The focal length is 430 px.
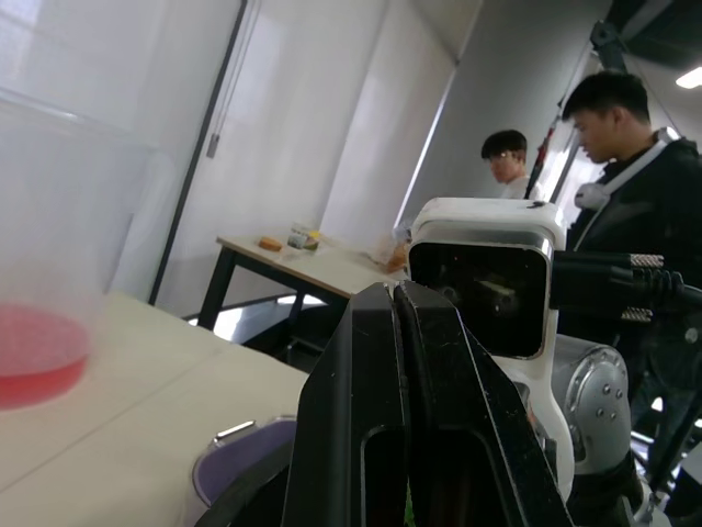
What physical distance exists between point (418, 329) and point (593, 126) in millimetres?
1113

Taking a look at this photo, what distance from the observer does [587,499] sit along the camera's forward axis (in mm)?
244

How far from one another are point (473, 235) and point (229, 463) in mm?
281

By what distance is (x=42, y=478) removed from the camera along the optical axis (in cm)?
32.5

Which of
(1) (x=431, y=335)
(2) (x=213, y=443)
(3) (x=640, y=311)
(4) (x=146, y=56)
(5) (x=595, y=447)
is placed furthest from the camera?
(4) (x=146, y=56)

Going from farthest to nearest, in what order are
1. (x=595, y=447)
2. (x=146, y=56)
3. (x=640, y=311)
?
(x=146, y=56)
(x=595, y=447)
(x=640, y=311)

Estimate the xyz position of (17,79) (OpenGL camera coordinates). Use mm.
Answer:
(-580, 319, -738)

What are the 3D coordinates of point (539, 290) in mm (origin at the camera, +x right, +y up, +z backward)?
(57, -8, -131)

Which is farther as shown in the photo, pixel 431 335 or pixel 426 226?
pixel 426 226

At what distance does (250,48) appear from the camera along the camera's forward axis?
1288mm

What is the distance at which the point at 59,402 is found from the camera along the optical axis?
1.348ft

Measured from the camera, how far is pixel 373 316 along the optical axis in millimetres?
74

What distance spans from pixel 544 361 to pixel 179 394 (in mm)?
452

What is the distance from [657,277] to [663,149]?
41.28 inches

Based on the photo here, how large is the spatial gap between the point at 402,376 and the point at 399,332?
0.035 ft

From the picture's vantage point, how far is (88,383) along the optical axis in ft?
1.483

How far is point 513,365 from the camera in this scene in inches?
5.70

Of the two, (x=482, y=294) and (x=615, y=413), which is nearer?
(x=482, y=294)

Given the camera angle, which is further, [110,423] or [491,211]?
[110,423]

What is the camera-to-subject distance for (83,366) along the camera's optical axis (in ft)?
1.524

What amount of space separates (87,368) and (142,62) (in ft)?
2.491

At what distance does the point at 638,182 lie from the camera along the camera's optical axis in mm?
940

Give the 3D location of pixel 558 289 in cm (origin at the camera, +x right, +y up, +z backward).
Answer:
(6.3, -0.8, -13.1)
